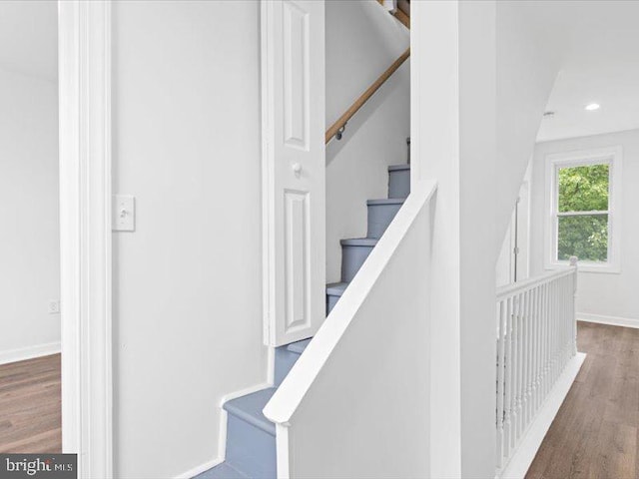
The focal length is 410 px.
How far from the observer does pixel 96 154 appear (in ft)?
4.61

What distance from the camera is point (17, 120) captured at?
3.61 m

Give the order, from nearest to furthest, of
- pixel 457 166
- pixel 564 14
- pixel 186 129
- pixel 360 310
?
pixel 360 310 < pixel 457 166 < pixel 186 129 < pixel 564 14

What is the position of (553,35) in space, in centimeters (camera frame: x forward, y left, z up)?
(262, -148, 129)

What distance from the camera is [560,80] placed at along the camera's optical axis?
356 centimetres

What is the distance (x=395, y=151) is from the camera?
2.97 m

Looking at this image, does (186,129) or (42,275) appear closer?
(186,129)

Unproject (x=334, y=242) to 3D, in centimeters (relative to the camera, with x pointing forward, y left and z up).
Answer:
(242, -9, -2)

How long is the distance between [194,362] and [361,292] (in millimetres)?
973

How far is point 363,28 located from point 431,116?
1634 mm

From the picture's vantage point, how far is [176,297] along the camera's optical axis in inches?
65.0

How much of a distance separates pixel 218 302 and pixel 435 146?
109cm

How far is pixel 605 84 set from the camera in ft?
11.9

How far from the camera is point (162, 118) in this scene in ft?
5.27

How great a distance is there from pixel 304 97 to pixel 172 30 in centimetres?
64

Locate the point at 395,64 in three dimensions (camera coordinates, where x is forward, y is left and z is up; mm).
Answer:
(2756, -508, 1165)

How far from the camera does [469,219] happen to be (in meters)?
1.39

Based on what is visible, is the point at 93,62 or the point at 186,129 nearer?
the point at 93,62

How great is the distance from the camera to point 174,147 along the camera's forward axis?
5.39ft

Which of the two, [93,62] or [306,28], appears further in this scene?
[306,28]

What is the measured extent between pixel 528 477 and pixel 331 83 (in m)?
2.31

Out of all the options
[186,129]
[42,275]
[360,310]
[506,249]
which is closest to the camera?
[360,310]

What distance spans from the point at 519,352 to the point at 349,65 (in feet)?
6.28
